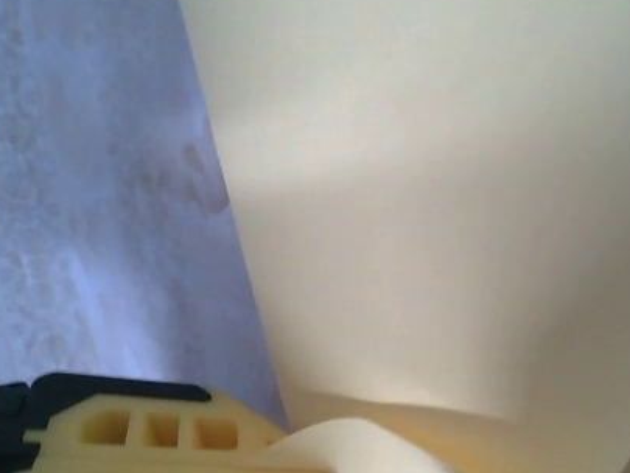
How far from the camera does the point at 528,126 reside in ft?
0.283

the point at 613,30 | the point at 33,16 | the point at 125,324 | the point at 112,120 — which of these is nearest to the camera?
the point at 613,30

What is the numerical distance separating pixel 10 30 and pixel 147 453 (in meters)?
0.255

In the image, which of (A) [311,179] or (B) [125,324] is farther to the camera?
(B) [125,324]

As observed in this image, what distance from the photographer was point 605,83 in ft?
0.249

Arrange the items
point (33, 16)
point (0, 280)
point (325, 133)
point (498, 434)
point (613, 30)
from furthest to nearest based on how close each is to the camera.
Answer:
point (0, 280)
point (33, 16)
point (325, 133)
point (498, 434)
point (613, 30)

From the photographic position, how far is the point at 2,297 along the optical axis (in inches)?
18.96

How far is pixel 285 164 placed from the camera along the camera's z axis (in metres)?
0.138

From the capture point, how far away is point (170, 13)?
172 mm

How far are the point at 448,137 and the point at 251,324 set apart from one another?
8.7 centimetres

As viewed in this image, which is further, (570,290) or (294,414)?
(294,414)

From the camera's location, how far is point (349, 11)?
0.114 metres

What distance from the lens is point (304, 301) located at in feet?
0.462

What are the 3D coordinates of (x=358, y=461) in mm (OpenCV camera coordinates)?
(9, 48, 128)

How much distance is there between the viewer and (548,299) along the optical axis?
0.285ft

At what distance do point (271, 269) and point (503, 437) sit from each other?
72mm

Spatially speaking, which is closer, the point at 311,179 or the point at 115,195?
the point at 311,179

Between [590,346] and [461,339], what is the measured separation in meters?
0.024

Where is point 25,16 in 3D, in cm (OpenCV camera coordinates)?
(-12.5, -9.5, 28.6)

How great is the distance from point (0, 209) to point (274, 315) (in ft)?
1.082

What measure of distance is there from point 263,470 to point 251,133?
7.7 cm

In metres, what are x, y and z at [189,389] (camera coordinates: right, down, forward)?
(-0.031, 0.038, 0.153)

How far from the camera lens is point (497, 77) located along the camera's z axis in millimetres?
89
